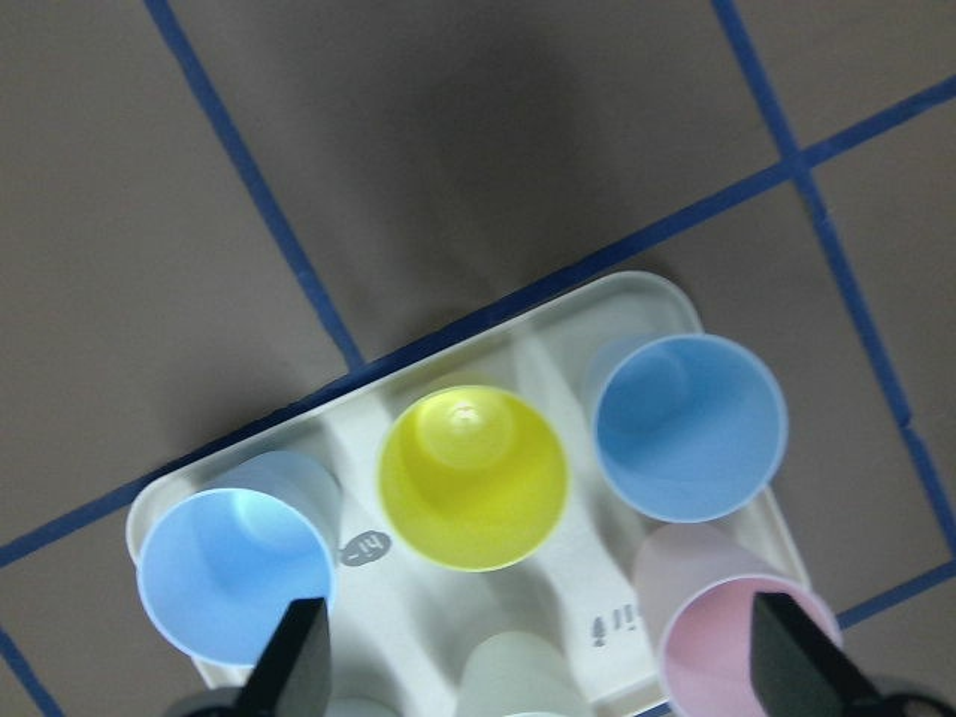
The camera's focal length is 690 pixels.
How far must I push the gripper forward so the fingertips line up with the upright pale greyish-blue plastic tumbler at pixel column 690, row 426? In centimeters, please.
About 16.1 centimeters along the axis.

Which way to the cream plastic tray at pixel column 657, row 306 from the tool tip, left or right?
Hmm, right.

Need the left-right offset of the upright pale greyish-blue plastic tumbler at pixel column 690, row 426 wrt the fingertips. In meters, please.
That's 0.082 meters right.

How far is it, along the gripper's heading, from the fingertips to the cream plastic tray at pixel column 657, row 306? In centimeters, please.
19.0 centimeters or so.

